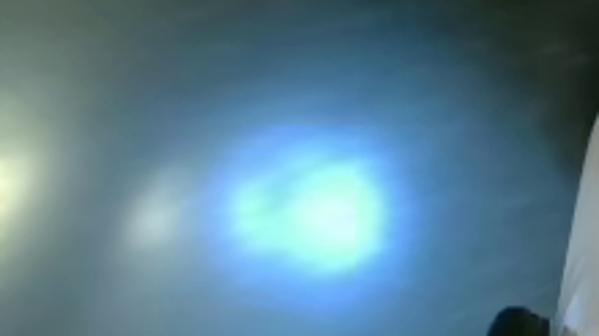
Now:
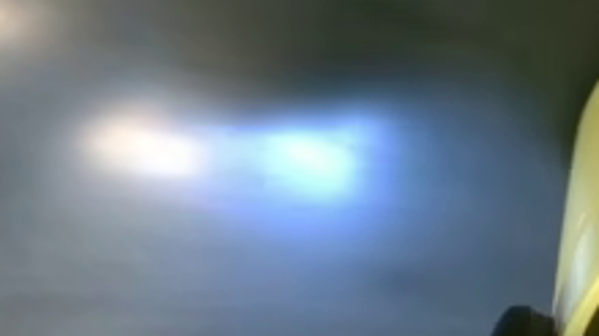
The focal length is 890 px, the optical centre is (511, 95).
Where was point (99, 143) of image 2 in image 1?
out of view
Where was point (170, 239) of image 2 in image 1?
out of view
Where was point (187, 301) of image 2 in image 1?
out of view
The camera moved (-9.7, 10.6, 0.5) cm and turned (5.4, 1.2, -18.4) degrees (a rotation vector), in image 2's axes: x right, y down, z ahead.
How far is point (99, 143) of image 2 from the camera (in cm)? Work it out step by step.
Match in image 1: out of view, so can't triangulate
Depth ≈ 15.2 cm
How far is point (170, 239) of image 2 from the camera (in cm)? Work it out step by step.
Match in image 1: out of view, so can't triangulate
Depth ≈ 15.9 cm
